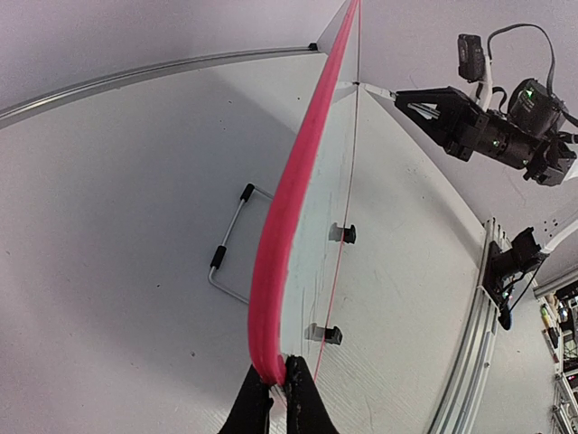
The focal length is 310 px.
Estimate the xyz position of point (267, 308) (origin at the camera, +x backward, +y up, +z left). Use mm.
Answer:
(-65, -21, 3)

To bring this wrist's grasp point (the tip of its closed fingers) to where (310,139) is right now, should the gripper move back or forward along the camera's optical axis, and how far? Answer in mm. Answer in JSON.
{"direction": "back", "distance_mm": 17}

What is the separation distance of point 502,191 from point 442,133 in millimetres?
567

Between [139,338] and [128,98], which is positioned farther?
[128,98]

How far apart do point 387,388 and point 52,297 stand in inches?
16.40

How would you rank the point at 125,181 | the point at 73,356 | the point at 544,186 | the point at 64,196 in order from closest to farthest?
1. the point at 73,356
2. the point at 64,196
3. the point at 125,181
4. the point at 544,186

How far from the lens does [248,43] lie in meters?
0.642

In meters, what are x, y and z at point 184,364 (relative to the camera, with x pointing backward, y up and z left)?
(-0.268, -0.151, 0.095)

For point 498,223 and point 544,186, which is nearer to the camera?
point 544,186

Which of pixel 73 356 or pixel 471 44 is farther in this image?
pixel 471 44

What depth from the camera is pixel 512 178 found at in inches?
26.45

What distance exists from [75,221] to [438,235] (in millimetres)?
640

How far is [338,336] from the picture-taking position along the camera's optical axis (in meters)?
0.320

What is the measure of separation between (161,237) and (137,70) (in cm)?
31.8

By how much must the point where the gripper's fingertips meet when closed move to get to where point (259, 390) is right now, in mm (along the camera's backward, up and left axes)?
(22, 5, 6)

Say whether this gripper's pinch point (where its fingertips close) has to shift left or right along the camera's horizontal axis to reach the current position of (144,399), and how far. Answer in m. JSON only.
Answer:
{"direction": "left", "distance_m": 0.128}

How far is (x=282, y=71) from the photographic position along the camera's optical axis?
641 millimetres

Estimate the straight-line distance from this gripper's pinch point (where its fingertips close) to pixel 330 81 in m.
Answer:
0.098

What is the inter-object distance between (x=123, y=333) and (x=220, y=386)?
0.110 m

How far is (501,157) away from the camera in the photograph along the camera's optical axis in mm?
327

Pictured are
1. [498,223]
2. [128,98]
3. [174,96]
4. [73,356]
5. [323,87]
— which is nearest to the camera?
[323,87]

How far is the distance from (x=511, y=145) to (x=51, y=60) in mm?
629

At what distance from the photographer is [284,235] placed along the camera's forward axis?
63 mm

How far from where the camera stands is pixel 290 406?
6.6 cm

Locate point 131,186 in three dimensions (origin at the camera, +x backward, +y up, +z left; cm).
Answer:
(-33.8, 3.0, 17.9)

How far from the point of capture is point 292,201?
6.6 centimetres

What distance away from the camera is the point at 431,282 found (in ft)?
1.662
